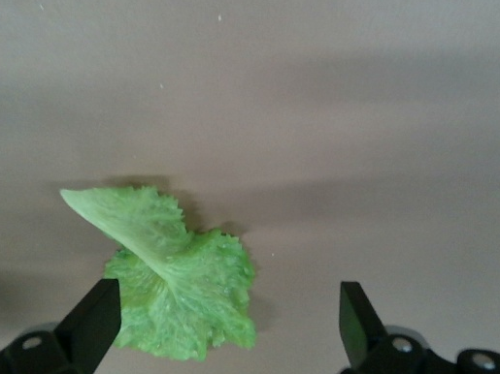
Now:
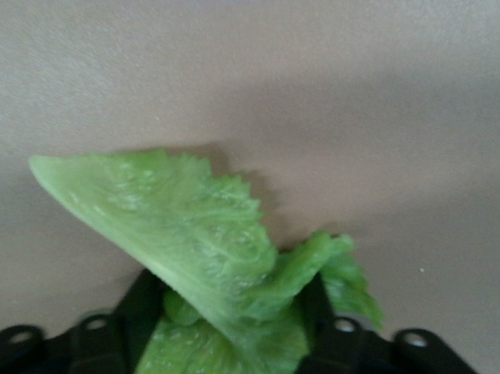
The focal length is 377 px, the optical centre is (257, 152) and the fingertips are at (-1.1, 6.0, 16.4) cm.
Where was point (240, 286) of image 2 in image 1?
[170, 251]
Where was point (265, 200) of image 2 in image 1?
[188, 206]
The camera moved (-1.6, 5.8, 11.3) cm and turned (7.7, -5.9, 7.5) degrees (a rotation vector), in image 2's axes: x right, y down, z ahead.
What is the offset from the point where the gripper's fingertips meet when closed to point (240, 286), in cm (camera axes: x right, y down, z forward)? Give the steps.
Match in image 1: (170, 251)
Lens distortion: small
Without the rotation = (170, 251) rotated by (-7.7, 5.9, -7.5) degrees = (224, 314)
Parallax in y = 314 - 286 = 28 px
Pixels from centre = 314 - 152 = 162 px
Depth = (focal length × move down - pixels from centre × move ahead) / parallax = (377 × 5.8 - 162 × 11.3) / 28 = (2186.6 - 1830.6) / 28 = 356 / 28 = 12.7 cm
Right of the camera = (x - centre x) × depth / focal length = (240 - 257) × 12.7 / 377 = -0.6 cm
Down from the camera = (y - centre y) × depth / focal length = (286 - 152) × 12.7 / 377 = 4.5 cm
From the fingertips = (right, down, depth) - fingertips = (-0.6, 4.5, 12.7) - (-1.1, 6.0, 16.4) = (0.5, -1.5, -3.7) cm
Between the fingers? maybe
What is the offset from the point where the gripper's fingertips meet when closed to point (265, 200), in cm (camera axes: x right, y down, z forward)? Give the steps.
Match in image 1: (188, 206)
Lens distortion: small
Without the rotation = (188, 206) rotated by (-7.7, 5.9, -7.5) degrees = (237, 264)
Parallax in y = 264 - 200 = 64 px
Pixels from centre = 264 - 152 = 112 px
Depth = (focal length × move down - pixels from centre × move ahead) / parallax = (377 × 5.8 - 112 × 11.3) / 64 = (2186.6 - 1265.6) / 64 = 921 / 64 = 14.4 cm
Right of the camera = (x - centre x) × depth / focal length = (265 - 257) × 14.4 / 377 = 0.3 cm
Down from the camera = (y - centre y) × depth / focal length = (200 - 152) × 14.4 / 377 = 1.8 cm
From the fingertips = (right, down, depth) - fingertips = (0.3, 1.8, 14.4) - (-1.1, 6.0, 16.4) = (1.4, -4.2, -2.0) cm
Between the fingers? no
